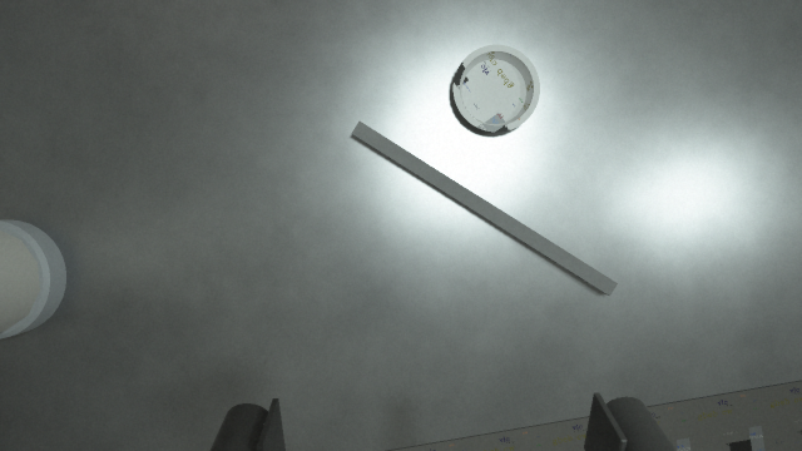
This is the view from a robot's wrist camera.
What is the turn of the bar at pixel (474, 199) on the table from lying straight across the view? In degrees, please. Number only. 32
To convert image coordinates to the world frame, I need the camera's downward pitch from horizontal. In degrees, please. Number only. 89
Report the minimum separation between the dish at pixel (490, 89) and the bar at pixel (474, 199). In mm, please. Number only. 43
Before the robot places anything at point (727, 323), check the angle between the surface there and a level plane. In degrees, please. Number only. 0
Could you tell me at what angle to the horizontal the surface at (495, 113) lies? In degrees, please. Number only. 0
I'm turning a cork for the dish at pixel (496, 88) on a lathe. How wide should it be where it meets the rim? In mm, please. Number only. 57
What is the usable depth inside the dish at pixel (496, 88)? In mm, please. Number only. 9
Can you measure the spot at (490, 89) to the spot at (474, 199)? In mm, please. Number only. 88
